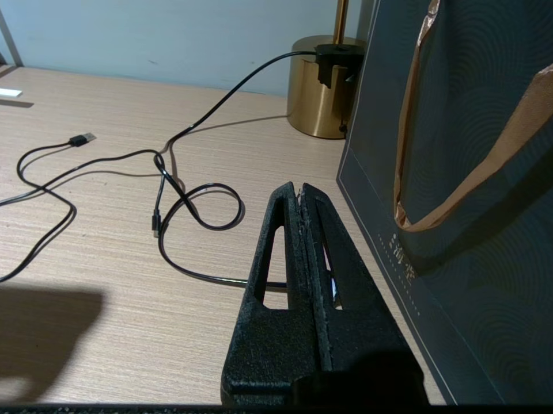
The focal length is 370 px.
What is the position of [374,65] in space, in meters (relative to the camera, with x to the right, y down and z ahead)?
(0.085, -0.123, 0.327)

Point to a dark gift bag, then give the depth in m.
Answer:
[502, 190], 0.207 m

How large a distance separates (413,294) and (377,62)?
0.196 meters

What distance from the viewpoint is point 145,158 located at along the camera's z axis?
18.24 inches

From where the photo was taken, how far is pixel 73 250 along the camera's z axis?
353 millimetres

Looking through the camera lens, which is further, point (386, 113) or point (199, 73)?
point (199, 73)

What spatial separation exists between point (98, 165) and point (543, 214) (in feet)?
1.435

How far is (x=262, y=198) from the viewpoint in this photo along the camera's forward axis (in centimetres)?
42.4

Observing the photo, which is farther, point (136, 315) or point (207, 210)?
point (207, 210)

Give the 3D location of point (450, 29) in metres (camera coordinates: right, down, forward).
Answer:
(0.104, -0.107, 0.227)

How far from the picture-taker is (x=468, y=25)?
214 mm

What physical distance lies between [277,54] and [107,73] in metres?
0.291

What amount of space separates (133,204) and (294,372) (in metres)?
0.372

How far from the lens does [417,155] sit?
273mm

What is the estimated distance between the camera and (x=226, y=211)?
0.404 m

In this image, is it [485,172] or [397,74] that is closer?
[485,172]

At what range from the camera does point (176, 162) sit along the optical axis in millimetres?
462

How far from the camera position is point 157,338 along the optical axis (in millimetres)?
294
